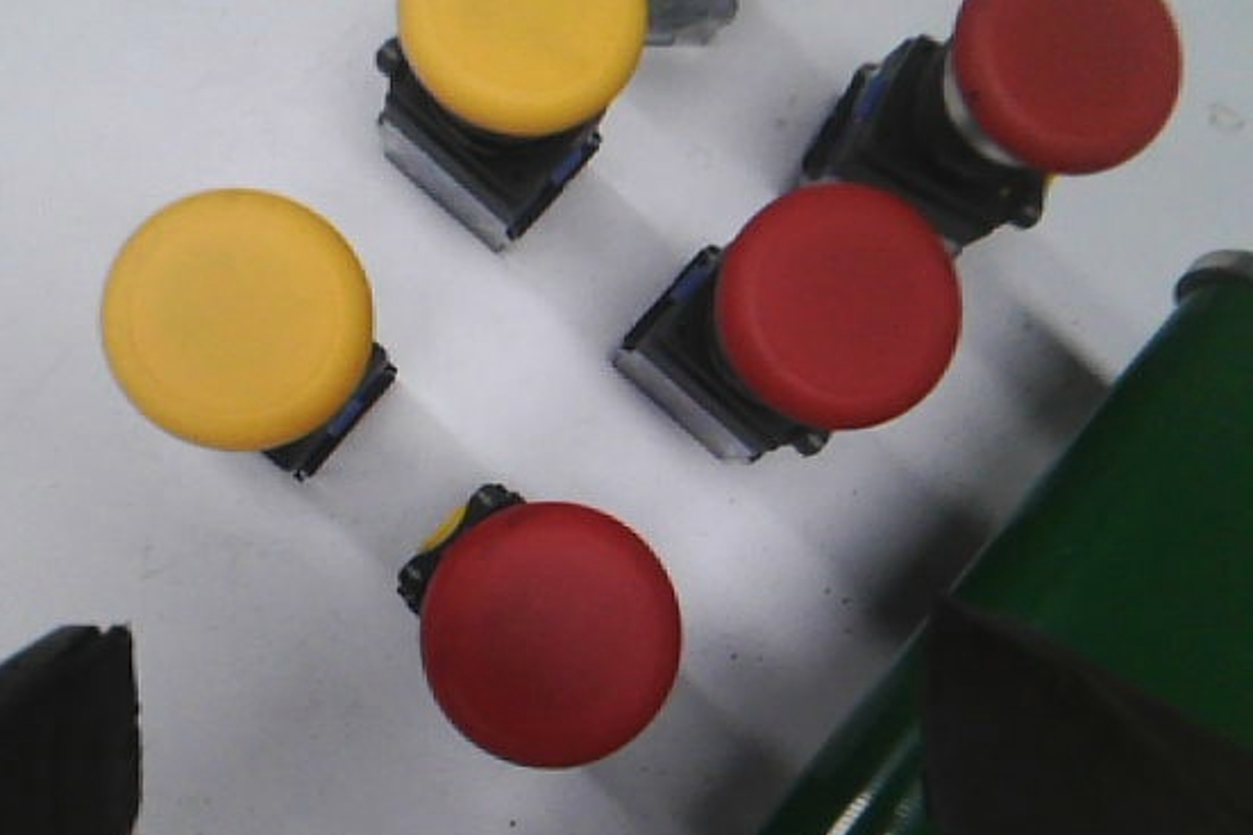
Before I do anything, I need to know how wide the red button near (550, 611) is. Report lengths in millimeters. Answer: 38
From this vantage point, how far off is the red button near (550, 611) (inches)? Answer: 6.3
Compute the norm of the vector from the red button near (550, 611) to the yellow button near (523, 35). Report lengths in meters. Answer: 0.085
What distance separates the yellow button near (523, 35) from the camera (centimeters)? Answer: 16.6
